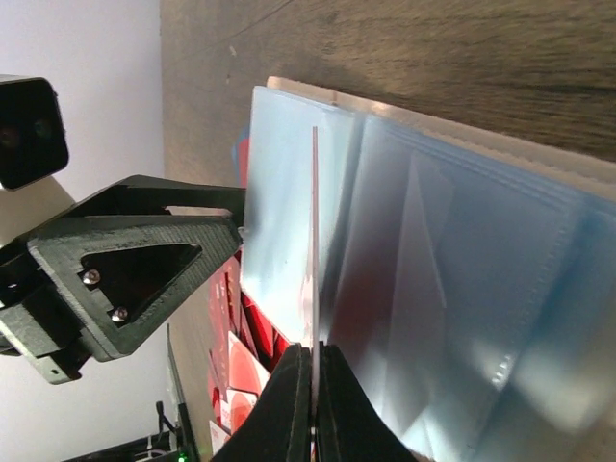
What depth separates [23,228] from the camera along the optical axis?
16.8 cm

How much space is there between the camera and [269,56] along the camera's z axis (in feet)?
0.594

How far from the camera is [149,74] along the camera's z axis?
0.606m

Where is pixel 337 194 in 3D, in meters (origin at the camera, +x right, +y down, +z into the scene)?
(0.010, -0.011, 0.117)

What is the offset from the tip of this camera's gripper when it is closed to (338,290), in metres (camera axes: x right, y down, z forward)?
(0.009, -0.015, 0.027)

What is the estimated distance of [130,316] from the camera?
0.171 meters

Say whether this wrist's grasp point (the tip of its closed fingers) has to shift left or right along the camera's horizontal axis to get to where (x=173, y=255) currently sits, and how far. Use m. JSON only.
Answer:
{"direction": "left", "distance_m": 0.063}

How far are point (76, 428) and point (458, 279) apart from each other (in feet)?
3.019

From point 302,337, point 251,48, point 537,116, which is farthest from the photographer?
point 251,48

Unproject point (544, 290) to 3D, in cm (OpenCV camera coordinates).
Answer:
(4.1, 1.0, 6.4)

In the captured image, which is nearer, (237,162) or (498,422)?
(498,422)

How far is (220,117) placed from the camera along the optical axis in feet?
0.880

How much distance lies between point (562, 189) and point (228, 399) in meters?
0.230

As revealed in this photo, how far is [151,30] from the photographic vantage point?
0.594 meters

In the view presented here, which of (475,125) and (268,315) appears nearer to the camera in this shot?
(475,125)

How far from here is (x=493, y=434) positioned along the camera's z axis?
75mm

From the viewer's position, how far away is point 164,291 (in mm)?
167

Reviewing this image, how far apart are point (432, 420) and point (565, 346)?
0.039m

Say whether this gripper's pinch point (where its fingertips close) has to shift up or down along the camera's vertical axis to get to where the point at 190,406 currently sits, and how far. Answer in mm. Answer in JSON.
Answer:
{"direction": "down", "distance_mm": 212}

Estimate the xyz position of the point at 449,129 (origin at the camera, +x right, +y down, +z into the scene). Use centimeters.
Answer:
(3.3, -2.3, 8.6)

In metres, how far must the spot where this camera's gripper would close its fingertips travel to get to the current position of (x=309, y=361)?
0.014

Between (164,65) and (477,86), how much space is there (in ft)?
1.833

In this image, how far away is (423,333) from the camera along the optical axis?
0.291ft

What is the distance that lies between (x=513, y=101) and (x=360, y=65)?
5.6 cm

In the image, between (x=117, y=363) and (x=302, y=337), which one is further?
(x=117, y=363)

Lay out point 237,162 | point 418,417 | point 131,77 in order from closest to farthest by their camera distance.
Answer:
point 418,417
point 237,162
point 131,77
